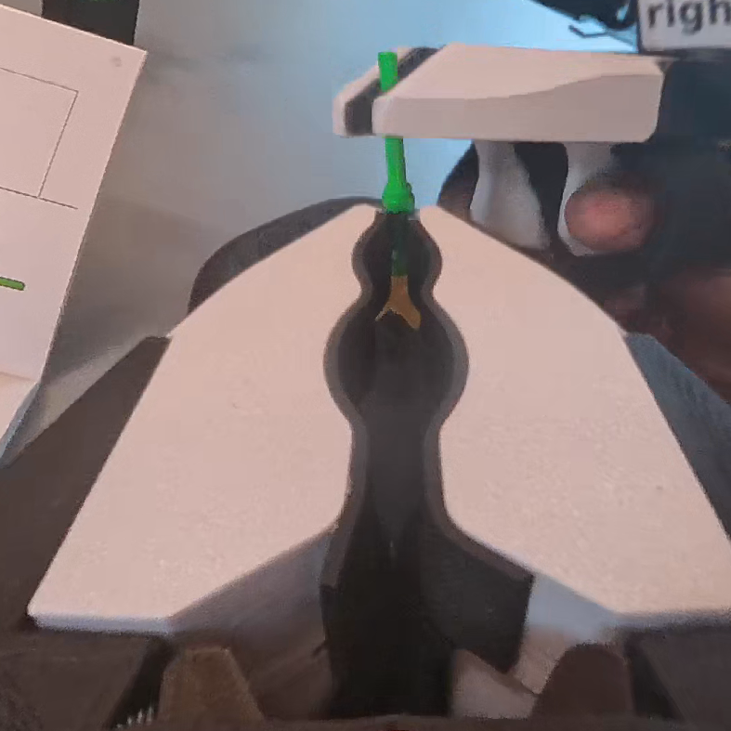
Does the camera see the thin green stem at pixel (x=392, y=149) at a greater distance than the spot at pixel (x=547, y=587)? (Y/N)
Y
